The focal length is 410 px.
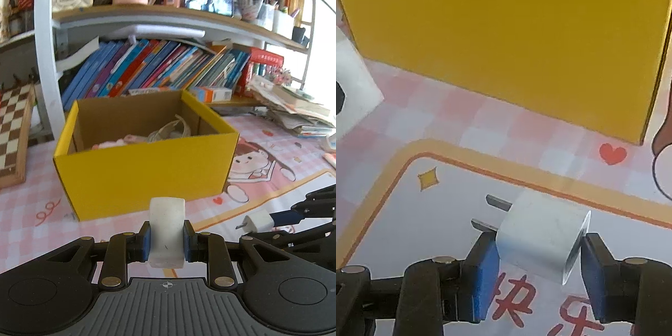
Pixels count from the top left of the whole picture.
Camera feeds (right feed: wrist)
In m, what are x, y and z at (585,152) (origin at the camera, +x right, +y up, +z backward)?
(0.050, 0.009, -0.249)

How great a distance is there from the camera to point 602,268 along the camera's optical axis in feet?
0.336

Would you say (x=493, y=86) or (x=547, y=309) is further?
(x=493, y=86)

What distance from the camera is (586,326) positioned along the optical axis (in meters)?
0.188

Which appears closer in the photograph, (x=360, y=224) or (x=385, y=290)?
(x=385, y=290)

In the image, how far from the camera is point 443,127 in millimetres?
272

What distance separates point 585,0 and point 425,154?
0.135 meters

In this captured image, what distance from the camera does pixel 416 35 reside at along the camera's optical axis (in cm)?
27.0

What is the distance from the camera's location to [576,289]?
20.0cm

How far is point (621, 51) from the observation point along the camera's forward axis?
0.658ft

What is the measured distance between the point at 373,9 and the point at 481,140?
124mm

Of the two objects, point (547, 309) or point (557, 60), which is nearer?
point (547, 309)

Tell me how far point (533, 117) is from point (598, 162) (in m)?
0.054

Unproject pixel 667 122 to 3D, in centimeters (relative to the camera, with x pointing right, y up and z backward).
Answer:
(10.8, 3.0, -25.9)

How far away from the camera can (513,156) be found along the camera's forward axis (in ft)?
0.828

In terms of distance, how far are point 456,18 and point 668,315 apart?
215 millimetres

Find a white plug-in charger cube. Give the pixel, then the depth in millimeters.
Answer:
[543, 233], 137 millimeters

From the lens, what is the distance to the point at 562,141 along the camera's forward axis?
0.842 feet
